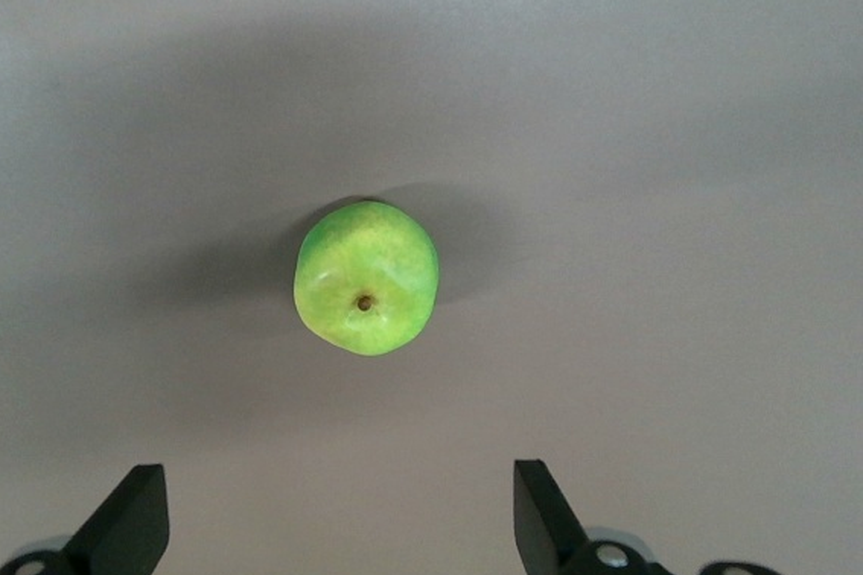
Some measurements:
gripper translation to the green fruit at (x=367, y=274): right 0.6 cm, up 3.6 cm, forward 13.6 cm
